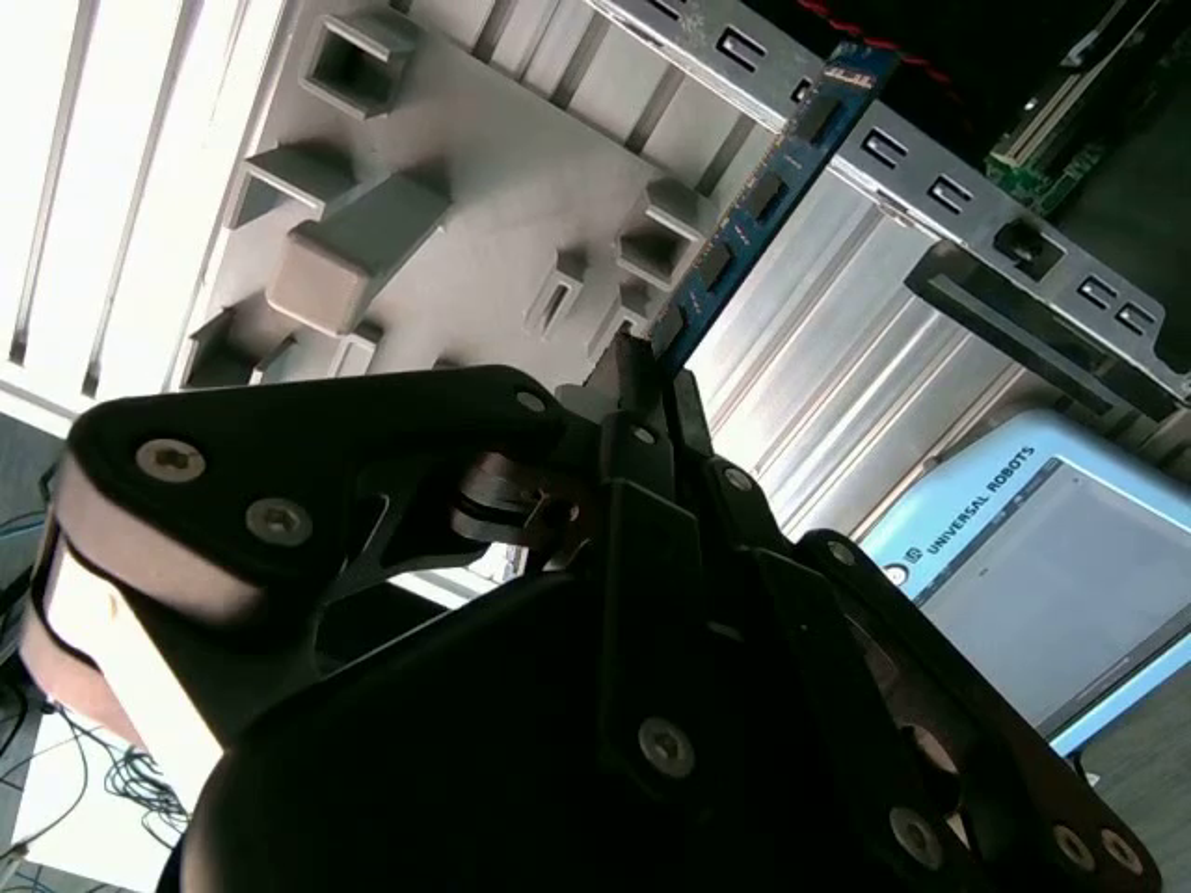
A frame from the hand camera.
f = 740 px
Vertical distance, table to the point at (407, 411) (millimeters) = 275
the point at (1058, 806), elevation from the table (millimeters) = 309
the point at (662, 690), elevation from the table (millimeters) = 312
